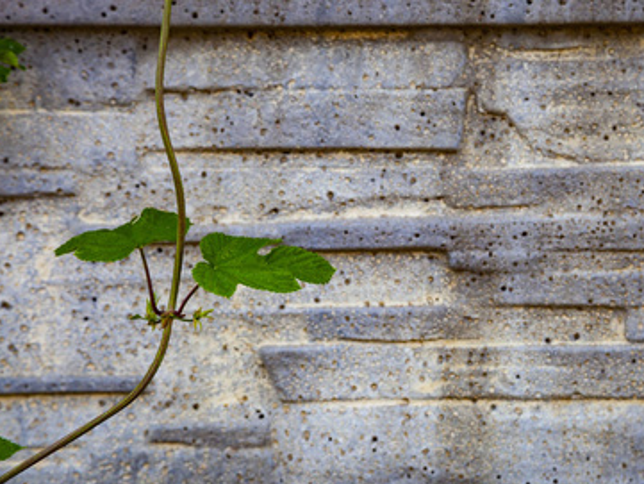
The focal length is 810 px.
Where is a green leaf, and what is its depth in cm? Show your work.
Location: (255, 265)
Endpoints: (198, 263), (334, 270)
Apparent span = √((334 - 198)² + (270 - 263)²) = 136 px
True span ≈ 7.5 cm
Distance from the camera = focal length × true span / apparent span = 810 × 7.5 / 136 = 44.7 cm
